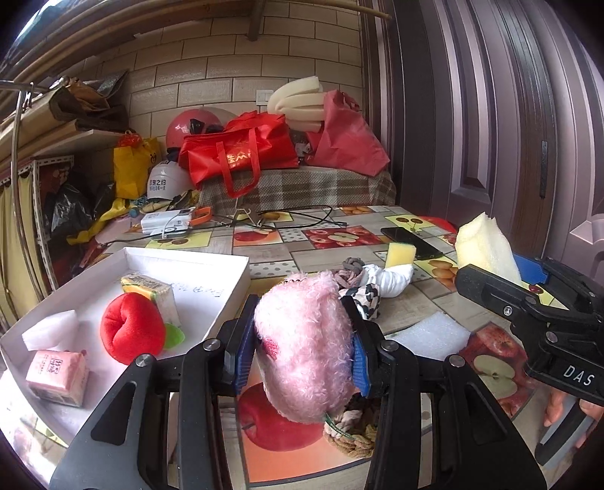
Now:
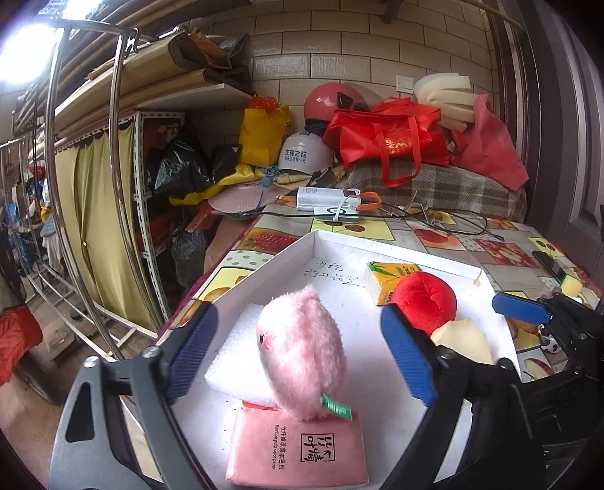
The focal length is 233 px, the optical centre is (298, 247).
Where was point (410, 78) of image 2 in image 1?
[270, 90]
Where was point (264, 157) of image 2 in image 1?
[133, 190]
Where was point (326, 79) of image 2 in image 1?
[190, 106]
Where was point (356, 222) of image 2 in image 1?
[184, 236]
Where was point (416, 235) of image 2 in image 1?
[233, 238]
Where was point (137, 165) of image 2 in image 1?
[37, 211]
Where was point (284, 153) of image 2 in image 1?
[149, 184]
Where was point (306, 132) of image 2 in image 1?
[166, 161]
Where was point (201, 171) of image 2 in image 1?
[84, 210]
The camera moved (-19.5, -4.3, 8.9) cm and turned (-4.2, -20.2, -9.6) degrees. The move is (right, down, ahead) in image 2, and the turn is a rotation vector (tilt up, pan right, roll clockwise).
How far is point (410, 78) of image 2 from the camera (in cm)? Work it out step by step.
Same point in image 1: (270, 90)
Lens distortion: too large to triangulate
Depth by eye ≈ 77.7 cm
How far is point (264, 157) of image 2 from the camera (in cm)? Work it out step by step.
Same point in image 1: (133, 190)
Lens distortion: too large to triangulate
Depth by eye ≈ 81.7 cm
